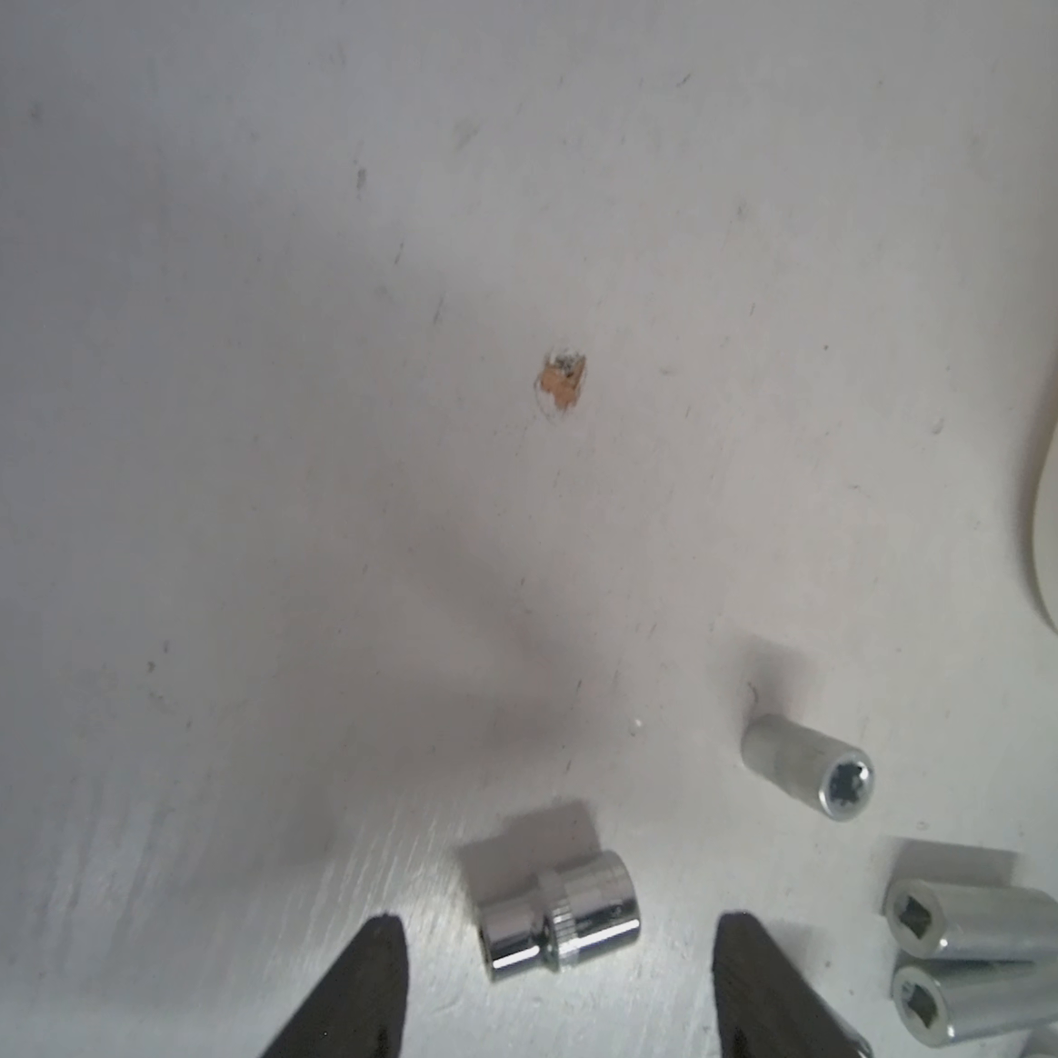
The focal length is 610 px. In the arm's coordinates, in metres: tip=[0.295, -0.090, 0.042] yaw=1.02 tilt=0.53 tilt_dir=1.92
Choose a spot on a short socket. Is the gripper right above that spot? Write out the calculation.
Short socket: at (948, 922)
Where the gripper would land: (467, 833)
Offset right in the image ≈ 0.113 m
Offset up in the image ≈ -0.031 m
Image right, in the arm's axes = (cos(yaw), sin(yaw)) = (cos(1.02), sin(1.02)) = (0.523, 0.852)
Image up, in the arm's axes = (-sin(yaw), cos(yaw)) = (-0.852, 0.523)
Move = offset right * image right + offset up * image up = 0.113 * (0.523, 0.852) + (-0.031) * (-0.852, 0.523) = (0.086, 0.080) m
Goal = tip + move = (0.295, -0.090) + (0.086, 0.080) = (0.381, -0.010) m
Length of the move = sqrt(0.086^2 + 0.080^2) = 0.117 m
Lined up (within 0.02 m)? 0.117 >= 0.02, so no
